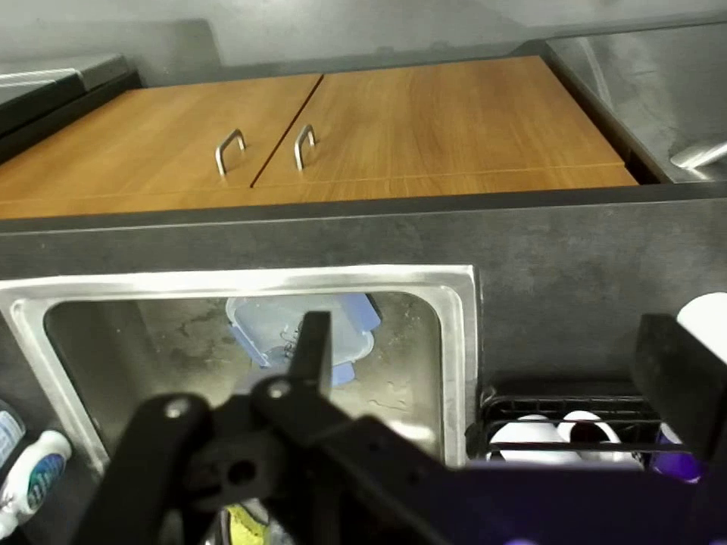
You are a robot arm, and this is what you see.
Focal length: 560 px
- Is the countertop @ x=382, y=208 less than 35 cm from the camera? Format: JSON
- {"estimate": false}
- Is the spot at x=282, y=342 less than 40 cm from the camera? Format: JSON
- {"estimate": false}
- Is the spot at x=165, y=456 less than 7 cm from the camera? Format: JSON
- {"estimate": false}
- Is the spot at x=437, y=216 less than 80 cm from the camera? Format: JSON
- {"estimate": true}
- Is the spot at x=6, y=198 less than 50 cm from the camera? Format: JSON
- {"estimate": false}
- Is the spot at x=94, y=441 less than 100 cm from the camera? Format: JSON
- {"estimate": true}
